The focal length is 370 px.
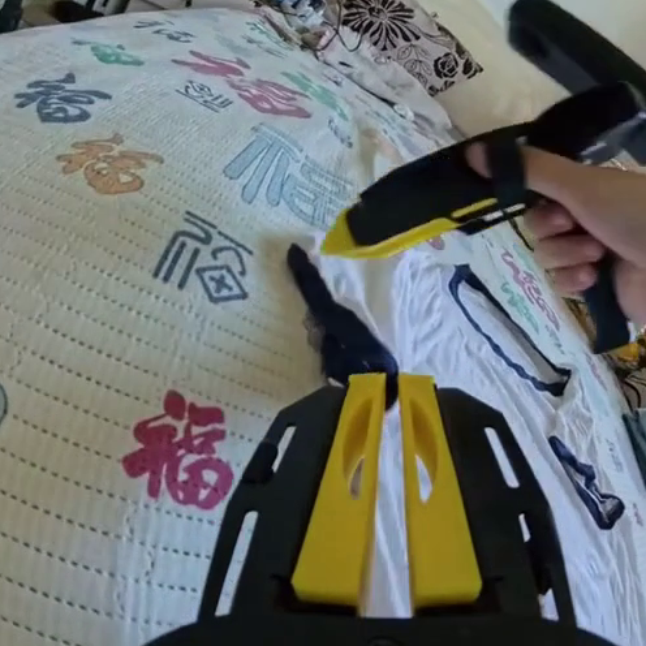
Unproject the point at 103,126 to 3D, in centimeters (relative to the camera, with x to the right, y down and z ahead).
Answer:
(-21.4, -18.7, 29.6)

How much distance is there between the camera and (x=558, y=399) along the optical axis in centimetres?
52.2

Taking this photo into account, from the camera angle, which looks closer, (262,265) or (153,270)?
(153,270)

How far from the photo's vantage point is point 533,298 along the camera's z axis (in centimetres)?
82.2

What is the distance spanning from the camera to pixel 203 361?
0.222 metres

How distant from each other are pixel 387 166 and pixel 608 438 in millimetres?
748

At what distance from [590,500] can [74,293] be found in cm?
60.7

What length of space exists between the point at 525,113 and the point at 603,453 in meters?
2.181

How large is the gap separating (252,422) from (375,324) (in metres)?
0.171

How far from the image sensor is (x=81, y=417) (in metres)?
0.160

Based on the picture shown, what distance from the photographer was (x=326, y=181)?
18.97 inches

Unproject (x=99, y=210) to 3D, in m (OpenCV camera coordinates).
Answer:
(-0.164, -0.083, 0.240)

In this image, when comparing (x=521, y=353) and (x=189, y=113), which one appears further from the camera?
(x=521, y=353)

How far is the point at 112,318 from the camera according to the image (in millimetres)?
202

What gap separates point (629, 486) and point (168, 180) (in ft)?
3.127

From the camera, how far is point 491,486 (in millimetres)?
71

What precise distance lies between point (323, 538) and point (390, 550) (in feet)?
0.593

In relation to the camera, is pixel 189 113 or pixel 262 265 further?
pixel 189 113

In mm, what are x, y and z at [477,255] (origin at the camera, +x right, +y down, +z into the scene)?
(307, -142, 694)

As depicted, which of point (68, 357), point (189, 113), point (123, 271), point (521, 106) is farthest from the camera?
point (521, 106)

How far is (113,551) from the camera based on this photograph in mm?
131

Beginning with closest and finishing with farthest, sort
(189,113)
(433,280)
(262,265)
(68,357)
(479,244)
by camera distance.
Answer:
(68,357) < (262,265) < (189,113) < (433,280) < (479,244)

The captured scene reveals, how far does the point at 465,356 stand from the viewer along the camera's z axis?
1.369 feet
